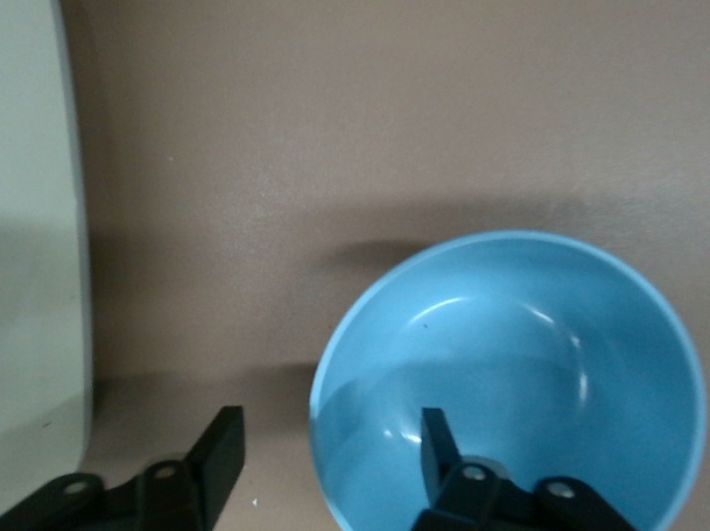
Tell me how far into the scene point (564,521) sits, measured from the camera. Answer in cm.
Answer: ~9 centimetres
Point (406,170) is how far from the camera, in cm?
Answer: ~20 centimetres
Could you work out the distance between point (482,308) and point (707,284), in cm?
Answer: ~11 centimetres
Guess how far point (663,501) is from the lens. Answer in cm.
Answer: ~16 centimetres
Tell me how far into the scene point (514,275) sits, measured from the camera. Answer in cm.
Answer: ~18 centimetres
